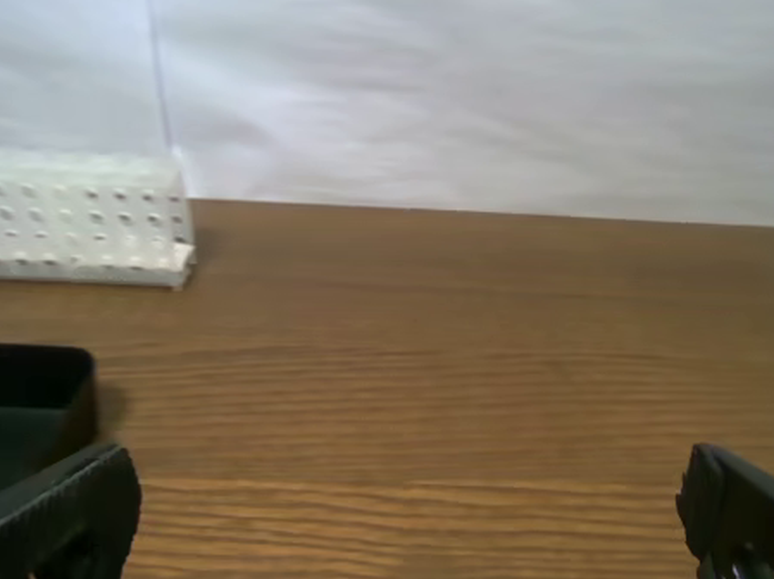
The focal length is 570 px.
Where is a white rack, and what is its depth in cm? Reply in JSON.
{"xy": [43, 216], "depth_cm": 42.5}
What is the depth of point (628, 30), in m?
0.543
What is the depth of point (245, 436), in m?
0.332
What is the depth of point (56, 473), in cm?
8.6
